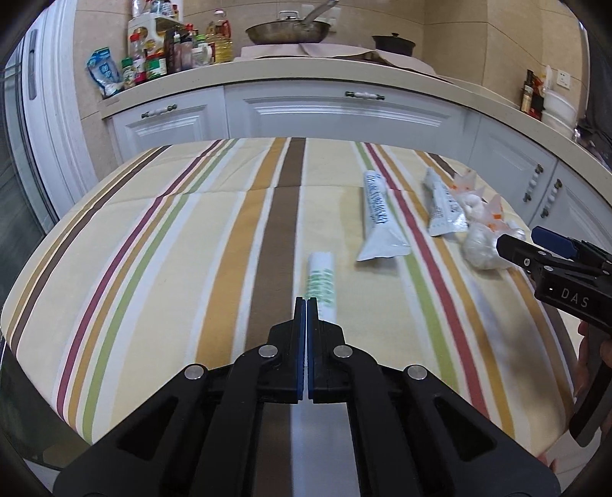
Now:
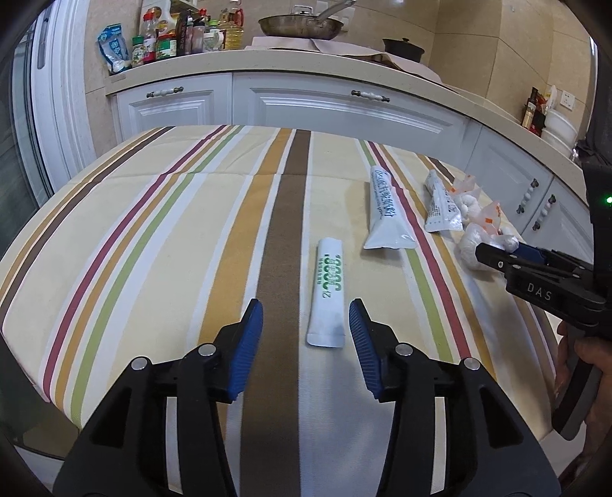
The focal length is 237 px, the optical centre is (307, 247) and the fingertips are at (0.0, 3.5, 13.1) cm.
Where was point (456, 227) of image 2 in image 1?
[461, 228]
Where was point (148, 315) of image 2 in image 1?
[149, 337]
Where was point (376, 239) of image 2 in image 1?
[370, 248]
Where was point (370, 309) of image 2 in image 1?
[364, 325]
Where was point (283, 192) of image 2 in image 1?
[276, 207]
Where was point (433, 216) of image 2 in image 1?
[435, 219]
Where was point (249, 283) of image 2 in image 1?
[243, 304]
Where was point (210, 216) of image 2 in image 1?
[204, 238]
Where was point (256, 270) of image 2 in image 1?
[249, 290]
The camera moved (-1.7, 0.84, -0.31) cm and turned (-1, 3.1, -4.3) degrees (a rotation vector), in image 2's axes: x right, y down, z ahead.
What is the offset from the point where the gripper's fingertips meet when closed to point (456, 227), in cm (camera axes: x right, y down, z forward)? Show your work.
Match in image 1: (461, 228)
Lens distortion: too large to triangulate
Depth ≈ 21.6 cm
Right of the camera ≈ 16.0 cm
Down from the camera ≈ -2.1 cm
Offset = (right, down, depth) - fingertips = (16.0, -2.1, 21.6) - (0.0, 3.5, 13.1) = (16.0, -5.6, 8.5) cm
Would the fingertips close on that exact spot? no
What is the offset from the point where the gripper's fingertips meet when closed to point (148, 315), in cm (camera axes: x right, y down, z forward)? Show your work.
Match in image 1: (149, 337)
Lens distortion: too large to triangulate
Depth ≈ 12.9 cm
Right of the camera ≈ -10.7 cm
Down from the camera ≈ 4.7 cm
Offset = (right, down, depth) - fingertips = (-10.7, 4.7, 12.9) - (0.0, 3.5, 13.1) = (-10.7, 1.2, -0.2) cm
Would the fingertips close on that exact spot? no
